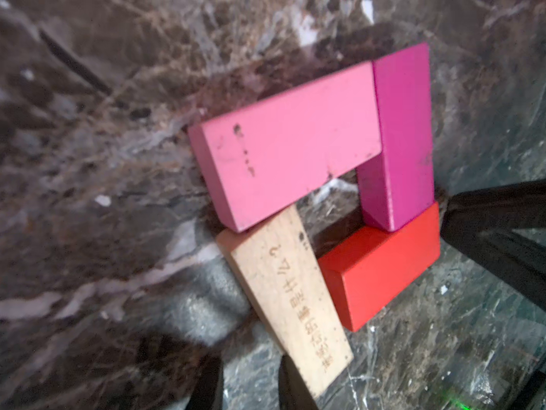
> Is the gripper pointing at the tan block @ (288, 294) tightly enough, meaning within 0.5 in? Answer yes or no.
no
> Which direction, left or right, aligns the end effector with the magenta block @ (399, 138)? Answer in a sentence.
The magenta block @ (399, 138) lies to the gripper's right.
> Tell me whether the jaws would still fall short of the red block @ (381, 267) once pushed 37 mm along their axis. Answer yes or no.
no
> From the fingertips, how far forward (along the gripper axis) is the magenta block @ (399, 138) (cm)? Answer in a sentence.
The fingertips would draw level with the magenta block @ (399, 138) after a forward move of 3.6 cm.
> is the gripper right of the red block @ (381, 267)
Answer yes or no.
no
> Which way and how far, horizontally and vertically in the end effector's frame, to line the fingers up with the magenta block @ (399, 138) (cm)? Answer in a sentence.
In the end effector's frame, pointing the fingers straight at the magenta block @ (399, 138) calls for a shift of 5.6 cm to the right and 7.1 cm up.
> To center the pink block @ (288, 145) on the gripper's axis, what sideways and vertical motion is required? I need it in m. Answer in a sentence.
The sideways and vertical offset from the gripper's axis to the pink block @ (288, 145) is 0.012 m to the right and 0.073 m up.
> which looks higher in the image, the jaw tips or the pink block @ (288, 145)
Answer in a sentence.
In the image, the pink block @ (288, 145) appears higher than the jaw tips.
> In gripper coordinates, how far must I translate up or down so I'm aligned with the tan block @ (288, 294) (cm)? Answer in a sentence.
The TCP, moving up or down in the gripper's frame to center on the tan block @ (288, 294), needs to go 2.9 cm up.
